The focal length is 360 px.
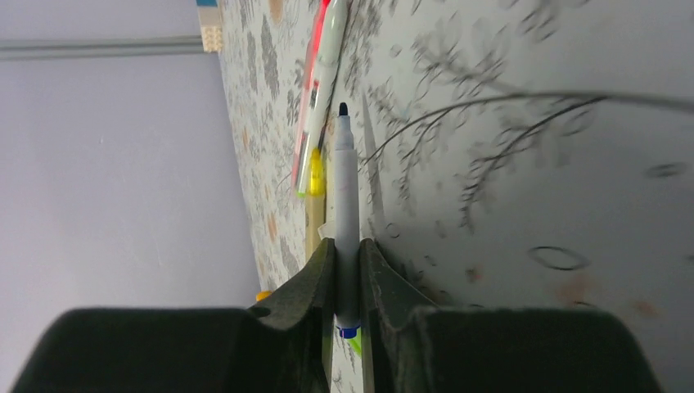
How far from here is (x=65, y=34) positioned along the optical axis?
70.6cm

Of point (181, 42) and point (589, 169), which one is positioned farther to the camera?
point (181, 42)

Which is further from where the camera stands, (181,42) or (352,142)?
(181,42)

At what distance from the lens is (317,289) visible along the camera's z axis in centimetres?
8.8

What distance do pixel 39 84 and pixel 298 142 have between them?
0.844 metres

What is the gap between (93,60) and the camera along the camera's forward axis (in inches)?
30.09

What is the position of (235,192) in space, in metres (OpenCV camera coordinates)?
(-0.291, -0.020, 0.893)

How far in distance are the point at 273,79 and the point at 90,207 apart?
2.413 feet

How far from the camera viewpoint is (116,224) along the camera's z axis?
80.1 cm

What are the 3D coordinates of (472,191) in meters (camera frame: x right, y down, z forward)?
(0.030, -0.002, 0.086)

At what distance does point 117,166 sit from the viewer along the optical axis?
79.4 cm

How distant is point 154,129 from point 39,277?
15.66 inches

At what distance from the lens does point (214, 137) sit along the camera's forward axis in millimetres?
867

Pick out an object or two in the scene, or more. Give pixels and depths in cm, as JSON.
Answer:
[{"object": "pink pen", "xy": [313, 78], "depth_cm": 15.0}, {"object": "white pen", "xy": [344, 184], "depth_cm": 12.8}]

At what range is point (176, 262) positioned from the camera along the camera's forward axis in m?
0.853

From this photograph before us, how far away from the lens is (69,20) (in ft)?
2.153

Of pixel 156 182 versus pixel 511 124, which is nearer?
pixel 511 124

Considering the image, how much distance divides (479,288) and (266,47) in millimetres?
254
